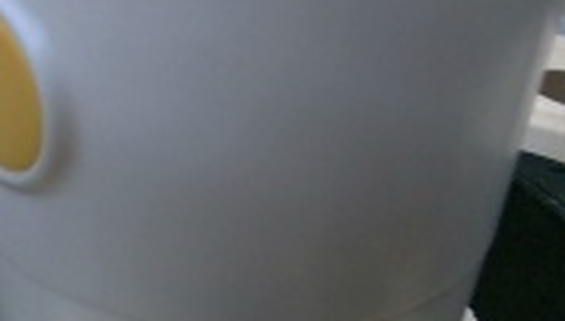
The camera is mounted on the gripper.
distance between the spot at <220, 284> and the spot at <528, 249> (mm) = 48
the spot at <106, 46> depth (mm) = 50
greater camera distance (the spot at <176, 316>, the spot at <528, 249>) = spot at <528, 249>
